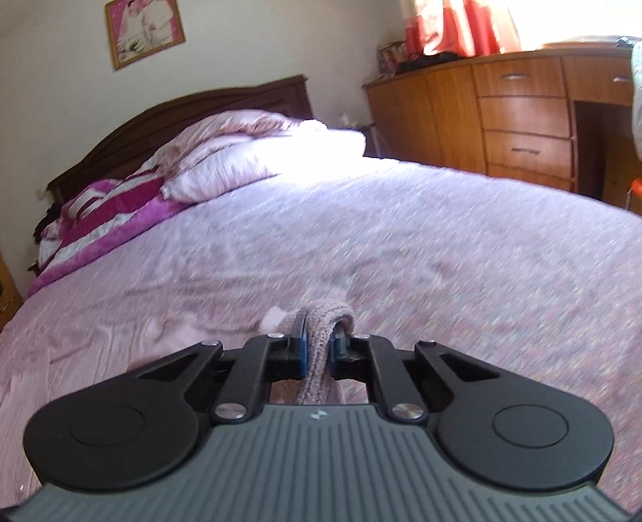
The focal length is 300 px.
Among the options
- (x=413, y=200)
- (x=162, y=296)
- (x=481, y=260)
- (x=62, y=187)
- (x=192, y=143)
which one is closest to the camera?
(x=481, y=260)

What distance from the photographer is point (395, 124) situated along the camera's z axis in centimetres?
199.1

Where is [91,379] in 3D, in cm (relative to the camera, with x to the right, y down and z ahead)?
(-30.1, 16.9, 29.1)

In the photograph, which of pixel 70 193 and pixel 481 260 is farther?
pixel 70 193

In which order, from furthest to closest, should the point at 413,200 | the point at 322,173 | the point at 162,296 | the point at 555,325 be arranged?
the point at 322,173, the point at 413,200, the point at 162,296, the point at 555,325

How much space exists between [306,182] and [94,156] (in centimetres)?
177.6

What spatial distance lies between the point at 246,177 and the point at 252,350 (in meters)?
1.261

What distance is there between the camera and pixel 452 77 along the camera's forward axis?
129.6 centimetres

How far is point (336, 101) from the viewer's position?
2147mm

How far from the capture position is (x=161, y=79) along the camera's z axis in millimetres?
1705

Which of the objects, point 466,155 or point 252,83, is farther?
point 252,83

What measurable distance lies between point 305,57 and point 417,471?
2.449 meters

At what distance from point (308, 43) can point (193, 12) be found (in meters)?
0.944

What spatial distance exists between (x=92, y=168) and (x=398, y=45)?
8.039ft

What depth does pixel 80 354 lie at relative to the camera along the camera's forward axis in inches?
13.64

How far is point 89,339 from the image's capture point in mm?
381

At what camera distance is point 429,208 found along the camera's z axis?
498 millimetres

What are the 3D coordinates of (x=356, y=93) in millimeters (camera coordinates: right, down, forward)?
(313, -1264, 2163)

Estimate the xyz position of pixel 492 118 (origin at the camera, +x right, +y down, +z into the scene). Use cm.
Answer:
(84.5, -64.4, 117.8)

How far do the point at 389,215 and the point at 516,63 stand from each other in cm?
109.9

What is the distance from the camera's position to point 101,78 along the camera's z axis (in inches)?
60.17

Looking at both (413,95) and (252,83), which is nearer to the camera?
(413,95)

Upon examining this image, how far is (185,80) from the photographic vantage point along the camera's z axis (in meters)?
1.770
